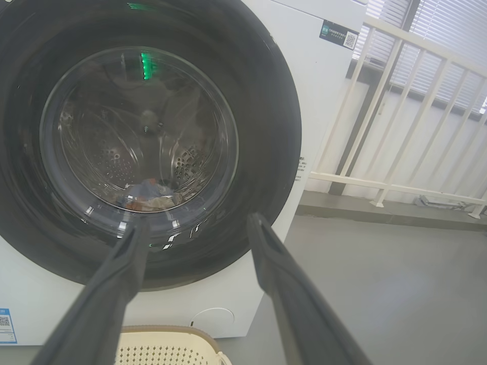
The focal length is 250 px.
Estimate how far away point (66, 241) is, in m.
0.39
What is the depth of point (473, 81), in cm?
155.1
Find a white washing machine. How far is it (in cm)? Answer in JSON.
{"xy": [116, 110], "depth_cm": 35.6}
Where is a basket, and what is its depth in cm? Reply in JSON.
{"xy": [152, 345], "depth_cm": 49.2}
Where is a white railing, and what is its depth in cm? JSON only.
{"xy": [410, 155], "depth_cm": 173.1}
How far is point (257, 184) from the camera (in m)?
0.42
